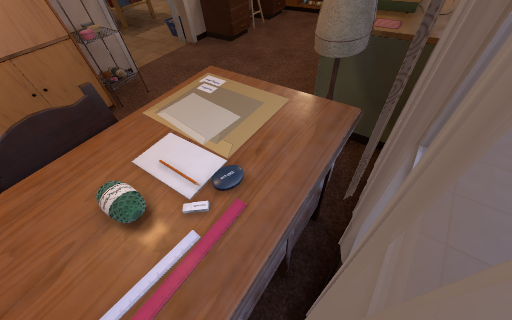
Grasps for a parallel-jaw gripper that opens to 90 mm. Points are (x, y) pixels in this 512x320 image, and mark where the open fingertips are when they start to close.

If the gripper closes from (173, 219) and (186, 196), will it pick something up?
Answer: No

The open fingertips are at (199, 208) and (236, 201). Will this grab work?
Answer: No

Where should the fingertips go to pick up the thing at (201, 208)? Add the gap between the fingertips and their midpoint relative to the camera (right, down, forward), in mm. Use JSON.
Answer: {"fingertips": [[195, 216], [197, 200]], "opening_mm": 43, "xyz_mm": [-145, 117, 532]}

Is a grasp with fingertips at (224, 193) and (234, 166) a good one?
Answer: Yes

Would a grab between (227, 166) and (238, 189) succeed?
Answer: Yes

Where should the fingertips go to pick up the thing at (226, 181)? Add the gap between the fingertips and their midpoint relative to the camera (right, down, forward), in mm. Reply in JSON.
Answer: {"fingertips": [[210, 183], [244, 184]], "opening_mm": 90, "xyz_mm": [-76, 63, 572]}

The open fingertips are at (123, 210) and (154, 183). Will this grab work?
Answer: No

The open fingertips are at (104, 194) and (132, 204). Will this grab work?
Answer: No

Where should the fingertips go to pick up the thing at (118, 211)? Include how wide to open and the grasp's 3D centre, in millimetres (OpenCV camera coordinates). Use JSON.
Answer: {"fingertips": [[103, 216], [137, 188]], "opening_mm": 90, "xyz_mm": [-319, 99, 518]}

